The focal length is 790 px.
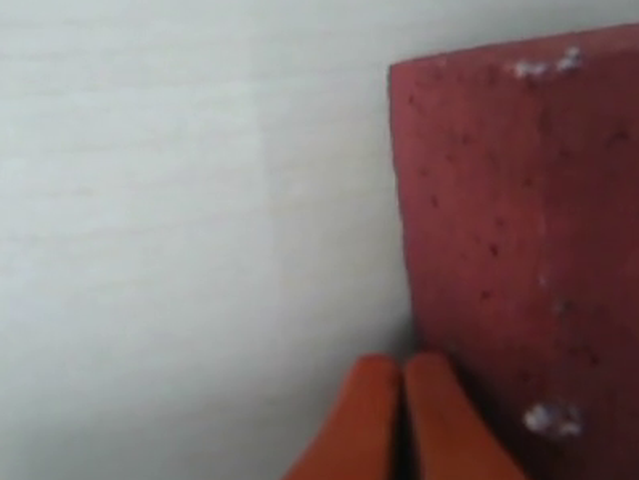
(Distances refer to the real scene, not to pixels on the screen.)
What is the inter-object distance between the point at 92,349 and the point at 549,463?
7.2cm

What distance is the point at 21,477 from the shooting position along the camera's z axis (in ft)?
0.413

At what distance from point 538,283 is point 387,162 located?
0.051 meters

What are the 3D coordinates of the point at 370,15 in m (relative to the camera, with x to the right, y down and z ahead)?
(0.008, -0.036, 0.126)

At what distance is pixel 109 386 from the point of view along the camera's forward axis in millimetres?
127

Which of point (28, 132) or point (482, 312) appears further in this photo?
point (28, 132)

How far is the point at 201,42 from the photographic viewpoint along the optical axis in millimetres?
121

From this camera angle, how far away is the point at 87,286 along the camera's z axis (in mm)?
124

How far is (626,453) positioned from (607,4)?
0.083 metres

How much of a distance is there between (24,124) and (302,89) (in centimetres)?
4.1

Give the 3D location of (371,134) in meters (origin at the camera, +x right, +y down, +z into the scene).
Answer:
(0.008, -0.017, 0.127)

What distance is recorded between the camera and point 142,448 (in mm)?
130

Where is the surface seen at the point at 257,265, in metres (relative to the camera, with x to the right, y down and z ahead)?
(-0.010, 0.004, 0.129)

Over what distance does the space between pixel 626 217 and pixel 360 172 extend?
0.057 meters

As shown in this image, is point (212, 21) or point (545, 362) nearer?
point (545, 362)

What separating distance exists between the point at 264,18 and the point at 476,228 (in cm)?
5.1

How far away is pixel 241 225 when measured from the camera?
128 millimetres

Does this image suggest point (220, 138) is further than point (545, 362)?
Yes

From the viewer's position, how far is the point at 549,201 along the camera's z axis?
0.078 meters

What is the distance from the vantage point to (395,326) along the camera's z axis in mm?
133

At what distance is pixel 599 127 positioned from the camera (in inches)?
3.01
